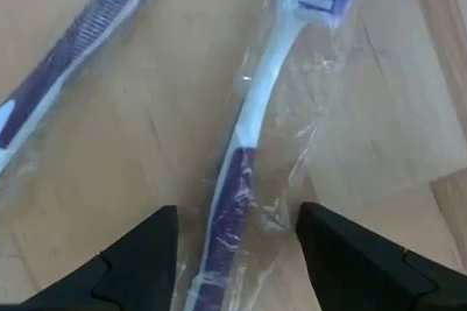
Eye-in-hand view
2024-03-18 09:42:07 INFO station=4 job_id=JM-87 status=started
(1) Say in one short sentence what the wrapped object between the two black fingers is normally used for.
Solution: It is normally used for cleaning teeth.
(2) Say the move that gets the fingers lined up with the wrapped purple-and-white toothbrush at <238, 175>. I need it in inches. Count right and down as positive.
Solution: [-0.2, -0.7]
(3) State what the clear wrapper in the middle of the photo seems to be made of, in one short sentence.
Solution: It seems to be made of thin, transparent plastic.
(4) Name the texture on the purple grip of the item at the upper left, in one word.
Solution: Ridged
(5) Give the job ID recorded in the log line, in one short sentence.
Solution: The job ID is JM-87.
